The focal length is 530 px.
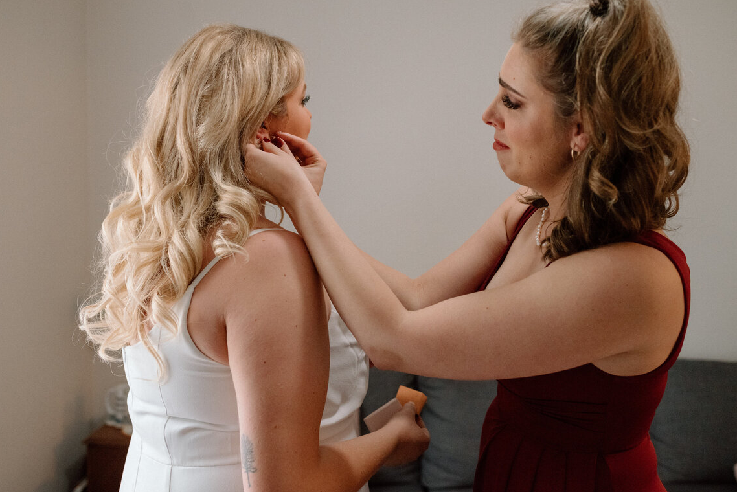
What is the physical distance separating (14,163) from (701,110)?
2.93 metres

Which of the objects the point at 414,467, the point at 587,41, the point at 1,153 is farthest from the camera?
the point at 414,467

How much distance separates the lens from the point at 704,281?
8.16ft

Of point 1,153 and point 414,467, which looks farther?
point 414,467

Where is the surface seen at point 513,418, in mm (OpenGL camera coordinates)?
(316, -375, -1144)

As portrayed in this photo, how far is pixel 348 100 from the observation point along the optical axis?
2.48 meters

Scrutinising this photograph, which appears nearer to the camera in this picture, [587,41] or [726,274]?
[587,41]

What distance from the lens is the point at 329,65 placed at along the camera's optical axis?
8.10 feet

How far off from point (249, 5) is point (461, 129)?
1.14 metres

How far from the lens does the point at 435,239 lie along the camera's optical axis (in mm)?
2545

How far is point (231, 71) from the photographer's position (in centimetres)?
100

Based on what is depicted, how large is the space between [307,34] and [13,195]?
1.41 meters

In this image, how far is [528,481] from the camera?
43.1 inches

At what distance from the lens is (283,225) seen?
256 cm

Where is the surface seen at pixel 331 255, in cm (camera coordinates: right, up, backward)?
(-6, -2, -91)

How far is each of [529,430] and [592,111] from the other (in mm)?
659

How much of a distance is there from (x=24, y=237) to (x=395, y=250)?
62.1 inches

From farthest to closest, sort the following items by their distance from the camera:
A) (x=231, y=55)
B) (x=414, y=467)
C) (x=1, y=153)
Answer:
(x=414, y=467) > (x=1, y=153) > (x=231, y=55)

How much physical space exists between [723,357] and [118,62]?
3228 mm

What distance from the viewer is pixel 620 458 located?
3.38 ft

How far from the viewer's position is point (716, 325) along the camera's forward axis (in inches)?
99.0

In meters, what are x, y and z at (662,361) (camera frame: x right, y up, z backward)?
(0.53, -0.21, -0.93)

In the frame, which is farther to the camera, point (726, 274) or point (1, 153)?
point (726, 274)
